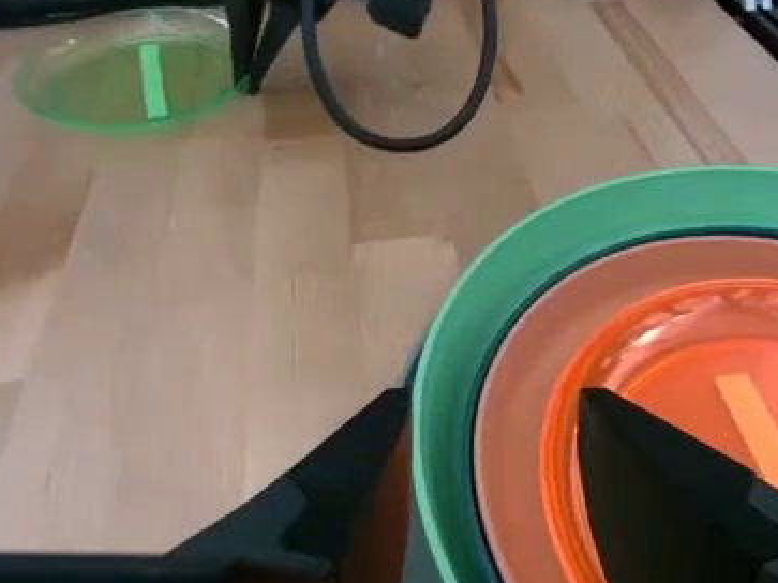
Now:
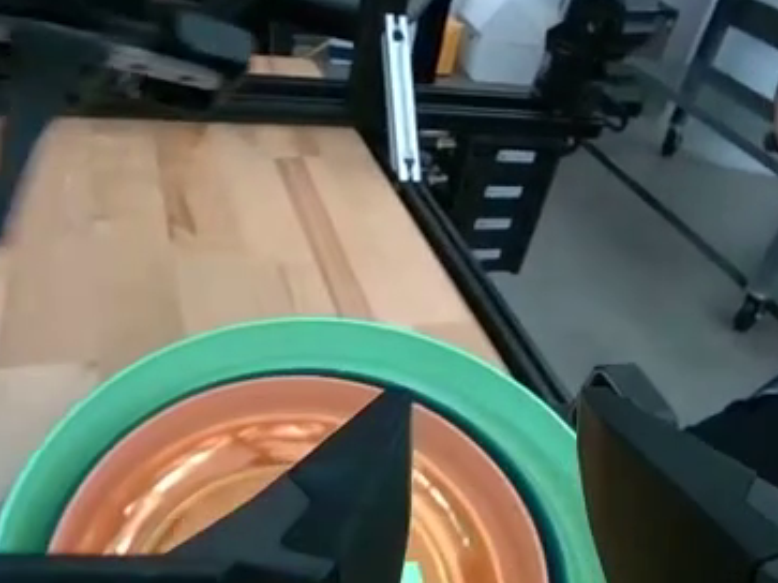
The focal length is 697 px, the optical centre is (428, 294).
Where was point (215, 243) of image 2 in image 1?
[546, 100]
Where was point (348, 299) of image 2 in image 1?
[711, 144]
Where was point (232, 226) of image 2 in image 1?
[560, 80]
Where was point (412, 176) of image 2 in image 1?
[761, 4]
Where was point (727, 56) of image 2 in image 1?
out of view
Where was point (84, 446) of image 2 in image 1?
[481, 319]
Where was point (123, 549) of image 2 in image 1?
[551, 436]
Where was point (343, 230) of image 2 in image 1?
[690, 73]
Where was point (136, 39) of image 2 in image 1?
moved
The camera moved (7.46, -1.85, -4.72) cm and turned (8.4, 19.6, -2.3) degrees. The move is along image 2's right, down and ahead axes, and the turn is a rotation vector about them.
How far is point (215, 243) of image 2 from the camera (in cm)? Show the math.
In image 1: (546, 100)
Lens distortion: small
With the camera's turn undone = (546, 100) rotated by (-8.4, -19.6, 2.3) degrees = (310, 207)
Parallax in x = 310 − 215 = 95 px
Pixels from centre = 310 − 428 = -118 px
Depth = (focal length × move right − pixels from centre × move ahead) / parallax = (697 × 7.46 − (-118) × (-4.72)) / 95 = (5199.62 − 556.96) / 95 = 4642.66 / 95 = 48.9 cm
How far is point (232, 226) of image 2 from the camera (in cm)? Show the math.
In image 1: (560, 80)
Lens distortion: small
With the camera's turn undone = (560, 80) rotated by (-8.4, -19.6, 2.3) degrees = (325, 190)
Parallax in x = 325 − 232 = 93 px
Pixels from centre = 325 − 428 = -103 px
Depth = (focal length × move right − pixels from centre × move ahead) / parallax = (697 × 7.46 − (-103) × (-4.72)) / 93 = (5199.62 − 486.16) / 93 = 4713.46 / 93 = 50.7 cm
